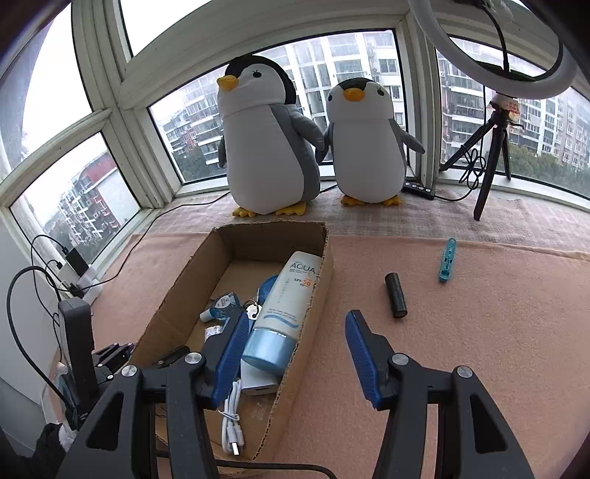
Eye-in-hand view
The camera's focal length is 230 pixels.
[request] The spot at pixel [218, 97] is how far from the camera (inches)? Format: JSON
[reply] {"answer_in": 12.0}
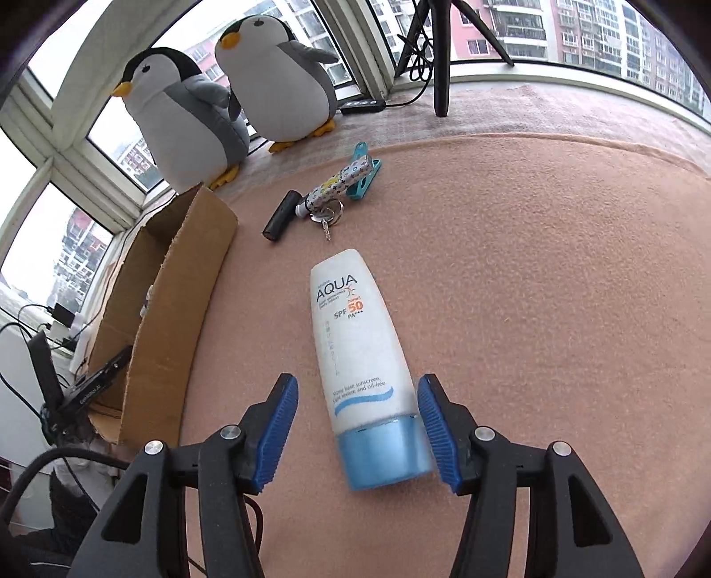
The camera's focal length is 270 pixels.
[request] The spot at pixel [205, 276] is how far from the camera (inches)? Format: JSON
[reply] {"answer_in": 9.1}
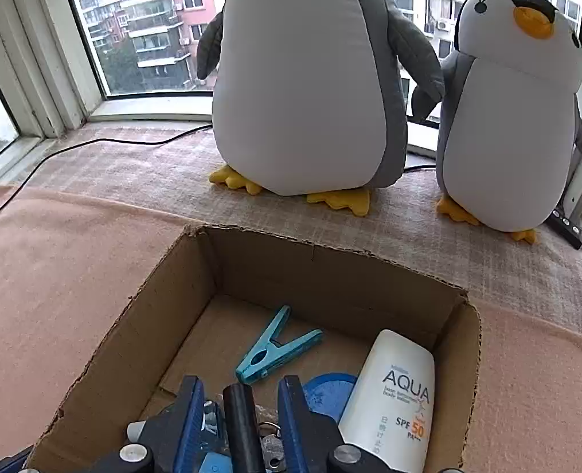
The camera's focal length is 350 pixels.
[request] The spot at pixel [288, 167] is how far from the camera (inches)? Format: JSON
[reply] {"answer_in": 11.5}
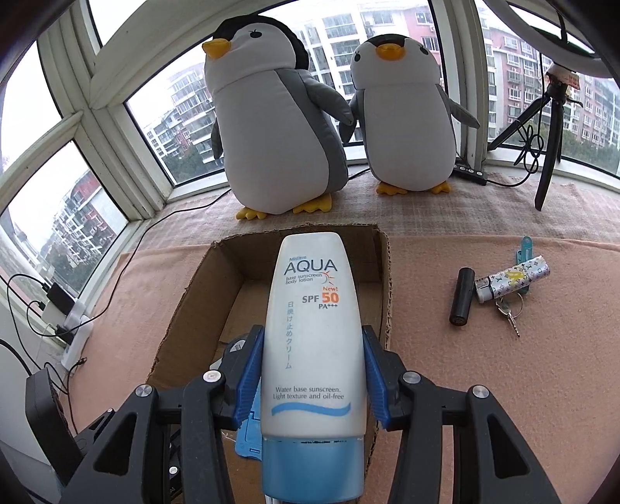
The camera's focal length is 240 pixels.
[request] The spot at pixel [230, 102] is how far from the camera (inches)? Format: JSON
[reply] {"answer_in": 9.0}
